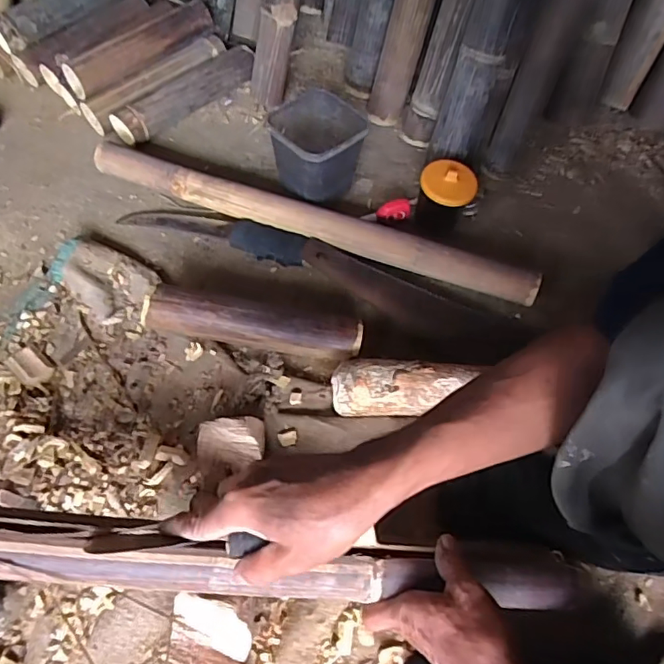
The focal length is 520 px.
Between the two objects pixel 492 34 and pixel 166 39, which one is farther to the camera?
pixel 166 39

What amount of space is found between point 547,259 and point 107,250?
2.062 feet

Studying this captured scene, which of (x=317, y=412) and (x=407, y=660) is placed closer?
(x=407, y=660)

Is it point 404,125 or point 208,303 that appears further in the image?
point 404,125

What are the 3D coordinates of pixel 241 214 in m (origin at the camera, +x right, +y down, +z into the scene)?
(-0.130, -0.169, 0.744)

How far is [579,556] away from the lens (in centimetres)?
54.1

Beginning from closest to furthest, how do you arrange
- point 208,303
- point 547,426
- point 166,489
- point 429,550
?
1. point 547,426
2. point 429,550
3. point 166,489
4. point 208,303

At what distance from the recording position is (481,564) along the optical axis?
1.656ft

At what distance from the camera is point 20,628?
50.3cm

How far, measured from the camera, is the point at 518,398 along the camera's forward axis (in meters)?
0.39

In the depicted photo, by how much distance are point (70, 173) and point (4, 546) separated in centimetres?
57.7

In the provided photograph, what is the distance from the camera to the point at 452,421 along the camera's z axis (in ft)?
1.26

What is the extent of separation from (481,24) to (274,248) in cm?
39.6

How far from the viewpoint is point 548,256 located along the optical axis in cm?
77.4

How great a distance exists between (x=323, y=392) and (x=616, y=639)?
15.24 inches

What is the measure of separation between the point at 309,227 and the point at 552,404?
0.44 metres

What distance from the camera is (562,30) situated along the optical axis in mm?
741

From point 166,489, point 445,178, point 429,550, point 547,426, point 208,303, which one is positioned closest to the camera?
point 547,426

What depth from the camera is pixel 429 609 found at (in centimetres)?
44.1

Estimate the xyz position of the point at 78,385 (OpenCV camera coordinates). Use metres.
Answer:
(-0.304, 0.063, 0.629)

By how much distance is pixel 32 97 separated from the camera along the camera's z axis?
34.21 inches

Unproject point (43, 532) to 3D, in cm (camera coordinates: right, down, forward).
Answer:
(-24.1, 16.7, 44.0)

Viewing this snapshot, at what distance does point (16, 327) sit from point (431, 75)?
2.233ft
